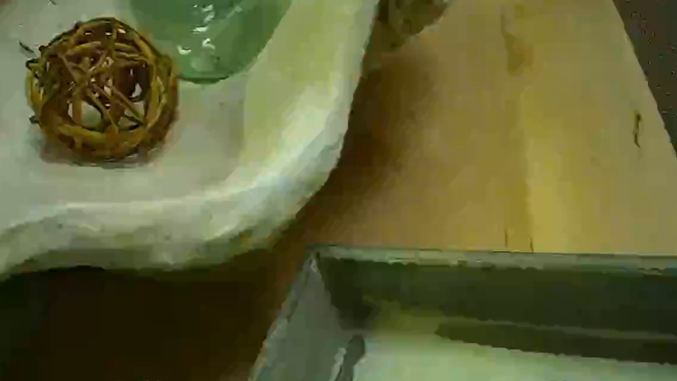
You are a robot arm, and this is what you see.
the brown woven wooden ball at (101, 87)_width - 7.8 centimeters.
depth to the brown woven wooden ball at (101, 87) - 28.9 centimeters.
